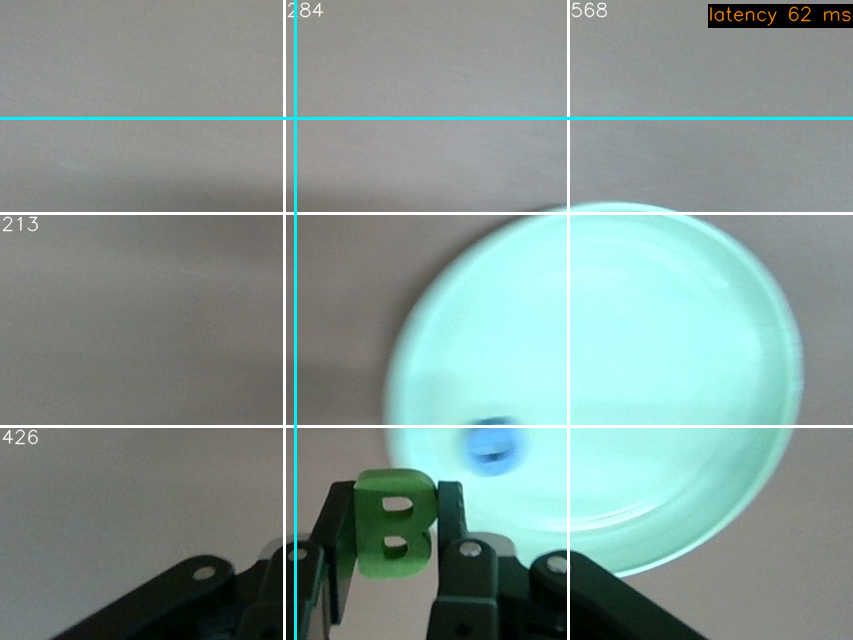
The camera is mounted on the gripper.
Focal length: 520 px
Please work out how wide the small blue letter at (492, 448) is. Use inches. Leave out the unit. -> 1.2
